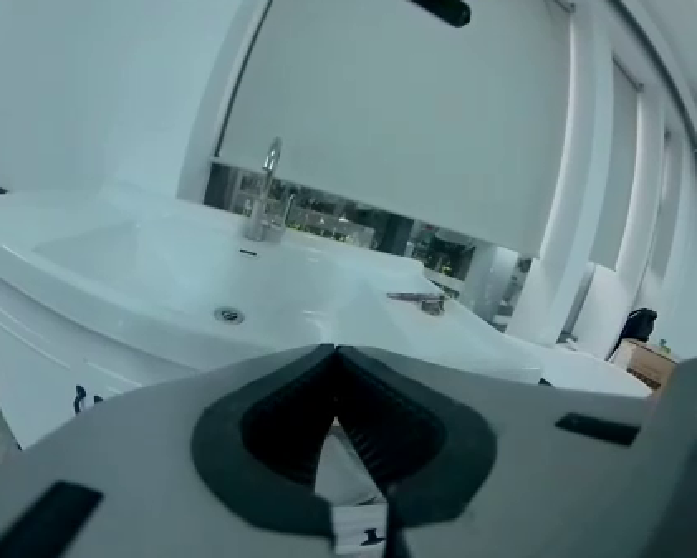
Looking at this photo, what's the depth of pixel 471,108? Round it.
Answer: I'd estimate 31 in.
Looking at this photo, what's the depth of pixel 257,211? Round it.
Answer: I'd estimate 23 in.
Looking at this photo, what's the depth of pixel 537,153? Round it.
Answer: I'd estimate 37 in.
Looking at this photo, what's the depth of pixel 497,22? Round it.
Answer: I'd estimate 26 in.
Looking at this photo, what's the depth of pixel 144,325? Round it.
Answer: I'd estimate 8 in.
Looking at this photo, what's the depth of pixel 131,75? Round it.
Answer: I'd estimate 16 in.
